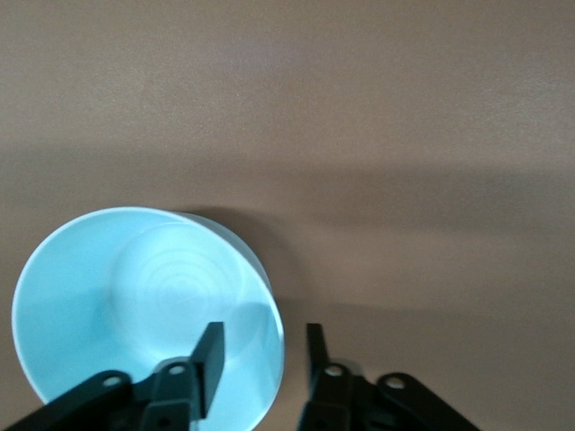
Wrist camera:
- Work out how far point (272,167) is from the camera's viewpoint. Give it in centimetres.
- Point (272,167) is at a depth of 17 cm.
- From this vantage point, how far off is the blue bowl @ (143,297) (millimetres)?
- From the viewpoint of this photo, the blue bowl @ (143,297) is 185 mm away.
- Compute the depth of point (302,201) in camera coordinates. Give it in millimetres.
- Point (302,201) has a depth from the camera of 171 mm.
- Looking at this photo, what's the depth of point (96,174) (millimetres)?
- The depth of point (96,174) is 177 mm.
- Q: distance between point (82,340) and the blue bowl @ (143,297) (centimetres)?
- As the crow flies, point (82,340) to the blue bowl @ (143,297) is 3 cm.
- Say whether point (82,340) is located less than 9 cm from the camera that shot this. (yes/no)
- No.
